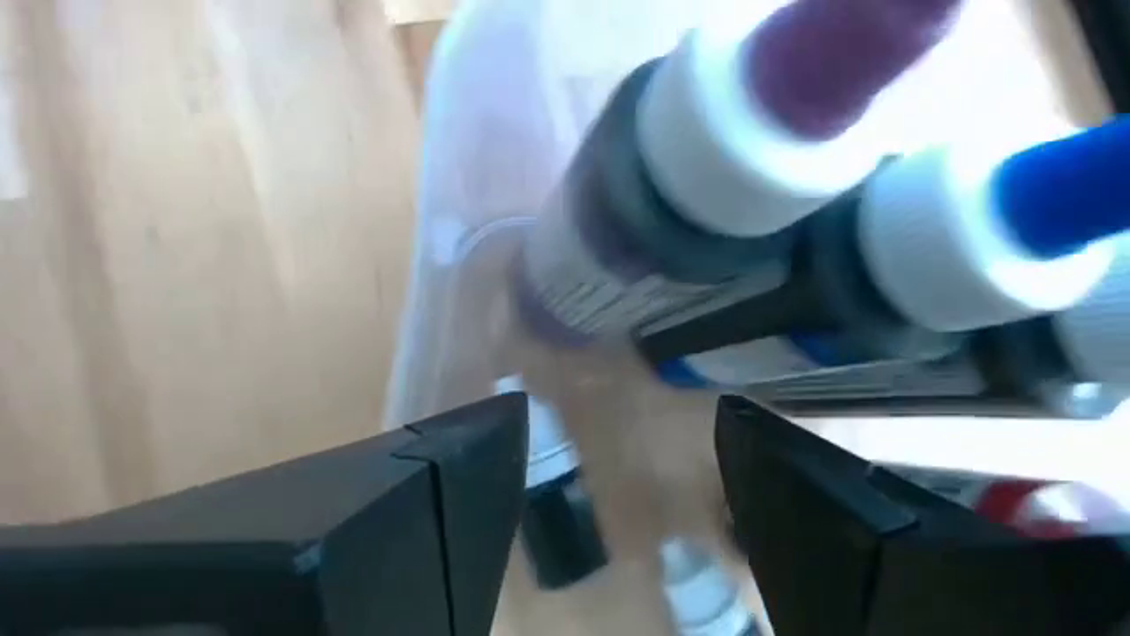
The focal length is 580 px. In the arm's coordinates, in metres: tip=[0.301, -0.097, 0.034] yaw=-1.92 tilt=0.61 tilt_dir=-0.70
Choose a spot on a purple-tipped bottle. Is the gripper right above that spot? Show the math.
Purple-tipped bottle: at (742, 142)
Where the gripper would land: (574, 423)
Gap right in the picture ≈ -0.005 m (as if seen from straight overhead; perspective puts the point's pixel right of the landing spot)
Gap up in the picture ≈ 0.028 m
Picture right, in the arm's axes = (cos(yaw), sin(yaw)) = (cos(-1.92), sin(-1.92)) = (-0.342, -0.940)
Picture up, in the arm's axes = (-sin(yaw), cos(yaw)) = (0.940, -0.342)
Move = gap right × picture right + gap up × picture up = -0.005 × (-0.342, -0.940) + 0.028 × (0.940, -0.342) = (0.028, -0.005) m
Target = tip + move = (0.301, -0.097) + (0.028, -0.005) = (0.329, -0.102) m
Length of the move = √(0.028² + (-0.005)²) = 0.028 m
Lined up (within 0.02 m)? 0.028 ≥ 0.02, so no
